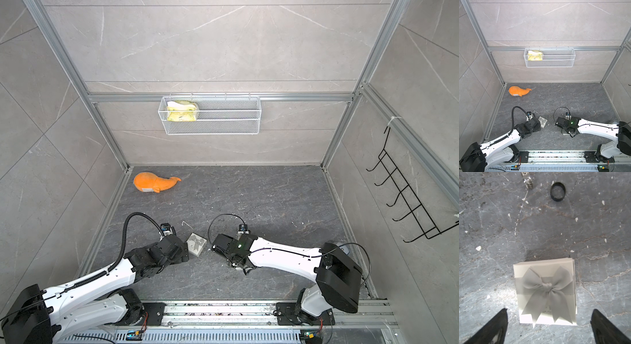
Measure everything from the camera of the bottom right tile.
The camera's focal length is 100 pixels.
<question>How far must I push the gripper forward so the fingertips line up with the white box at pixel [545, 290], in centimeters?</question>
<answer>1.9 cm</answer>
